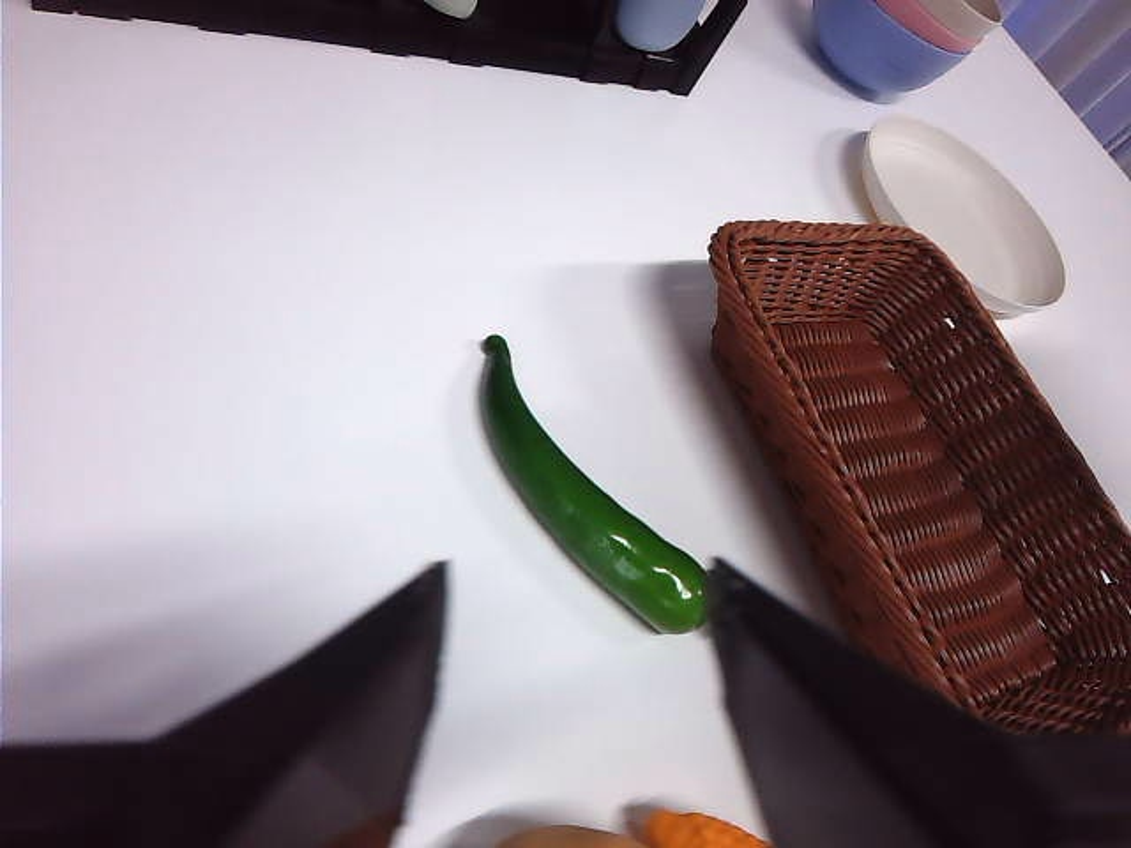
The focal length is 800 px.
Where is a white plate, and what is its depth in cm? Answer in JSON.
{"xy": [964, 212], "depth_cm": 68.8}
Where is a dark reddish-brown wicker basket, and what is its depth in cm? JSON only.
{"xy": [919, 479], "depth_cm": 44.6}
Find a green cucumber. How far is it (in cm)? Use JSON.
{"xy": [575, 497], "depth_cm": 32.8}
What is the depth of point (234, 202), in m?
0.375
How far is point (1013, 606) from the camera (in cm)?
42.6
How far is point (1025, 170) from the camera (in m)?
0.815
